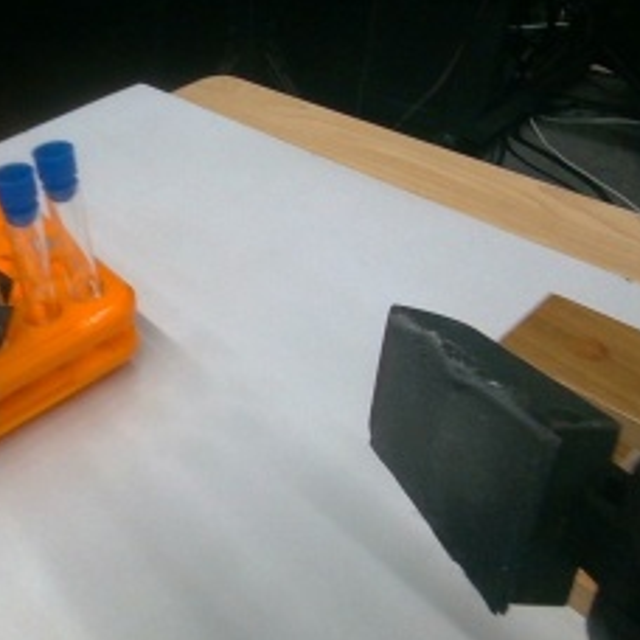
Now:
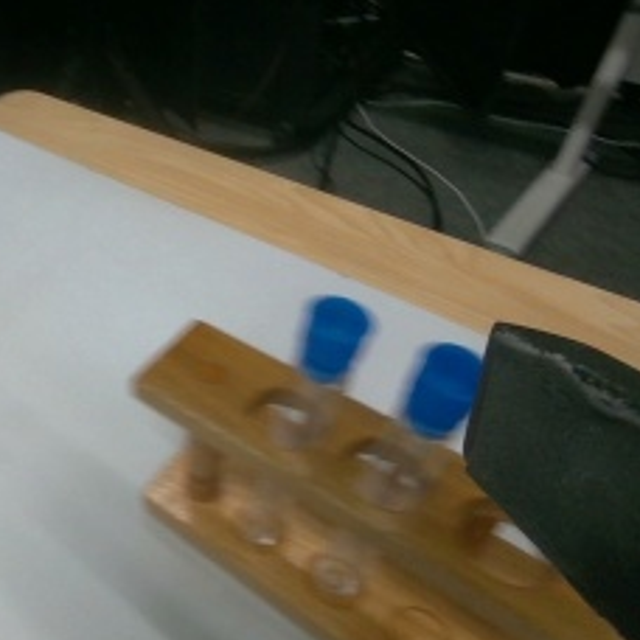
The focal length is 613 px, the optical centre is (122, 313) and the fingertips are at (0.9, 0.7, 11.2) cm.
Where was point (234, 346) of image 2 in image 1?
[609, 324]
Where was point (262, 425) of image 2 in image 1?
out of view
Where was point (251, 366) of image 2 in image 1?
[639, 347]
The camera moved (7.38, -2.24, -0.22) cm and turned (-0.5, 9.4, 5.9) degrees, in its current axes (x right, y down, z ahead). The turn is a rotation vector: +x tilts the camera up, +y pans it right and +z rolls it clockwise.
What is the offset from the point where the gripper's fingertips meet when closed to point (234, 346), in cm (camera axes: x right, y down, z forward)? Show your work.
Same point in image 1: (609, 324)
Lens distortion: small
Corrected for the turn = (609, 324) rotated by (0.5, -9.4, -5.9) degrees = (461, 278)
Shift in x = 461 - 234 = 227 px
Pixels from centre = 461 - 122 = 339 px
Depth = (focal length * move right - pixels from centre * move ahead) / shift = (613 * 7.38 - 339 * (-0.22)) / 227 = (4523.94 - (-74.58)) / 227 = 4598.52 / 227 = 20.3 cm
Right of the camera = (x - centre x) * depth / focal length = (234 - 122) * 20.3 / 613 = 3.7 cm
Down from the camera = (y - centre y) * depth / focal length = (346 - 313) * 20.3 / 613 = 1.1 cm
Offset = (right, down, depth) - fingertips = (3.7, 1.1, 20.3) - (0.9, 0.7, 11.2) = (2.8, 0.4, 9.1) cm
Between the fingers? no
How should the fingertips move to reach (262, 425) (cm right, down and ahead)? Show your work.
Same point in image 1: out of view, so can't triangulate
Estimated depth: about 17.6 cm
Right of the camera = (x - centre x) * depth / focal length = (262 - 122) * 17.6 / 613 = 4.0 cm
Down from the camera = (y - centre y) * depth / focal length = (425 - 313) * 17.6 / 613 = 3.2 cm
Offset = (right, down, depth) - fingertips = (4.0, 3.2, 17.6) - (0.9, 0.7, 11.2) = (3.1, 2.5, 6.4) cm
Between the fingers? no
